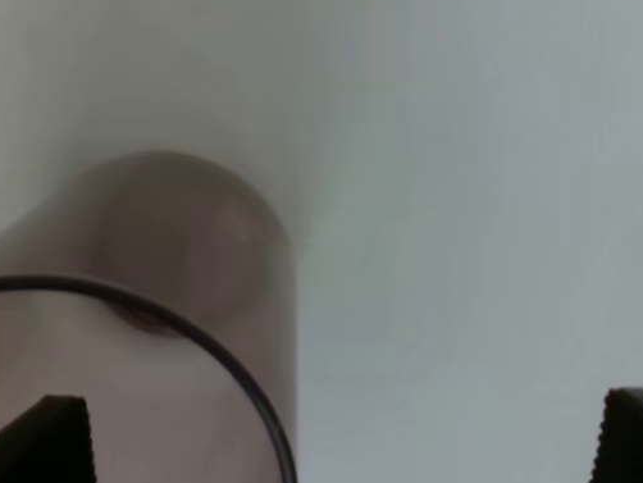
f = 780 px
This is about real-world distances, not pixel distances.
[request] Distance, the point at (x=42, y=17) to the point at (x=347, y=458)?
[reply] ~15 cm
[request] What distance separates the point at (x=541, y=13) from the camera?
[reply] ~19 cm
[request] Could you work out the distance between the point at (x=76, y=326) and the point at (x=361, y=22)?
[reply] ~11 cm
